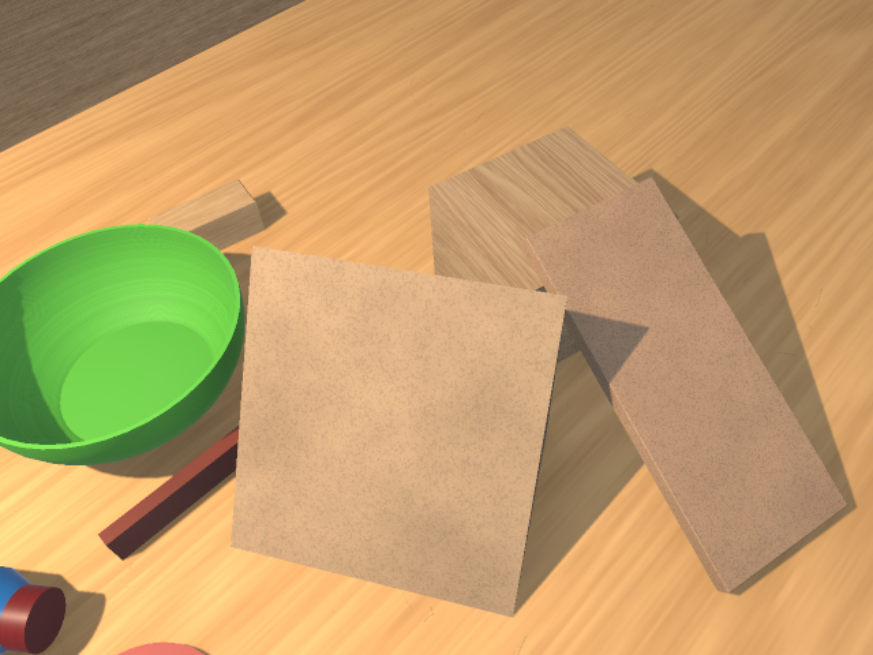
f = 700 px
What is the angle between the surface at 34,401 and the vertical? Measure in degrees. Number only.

43

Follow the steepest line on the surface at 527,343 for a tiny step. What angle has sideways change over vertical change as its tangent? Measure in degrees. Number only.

41

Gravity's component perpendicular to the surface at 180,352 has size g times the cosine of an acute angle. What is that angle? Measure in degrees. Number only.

0

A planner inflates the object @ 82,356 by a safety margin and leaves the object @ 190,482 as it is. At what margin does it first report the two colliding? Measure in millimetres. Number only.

16

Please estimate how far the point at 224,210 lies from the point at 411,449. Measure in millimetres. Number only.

254

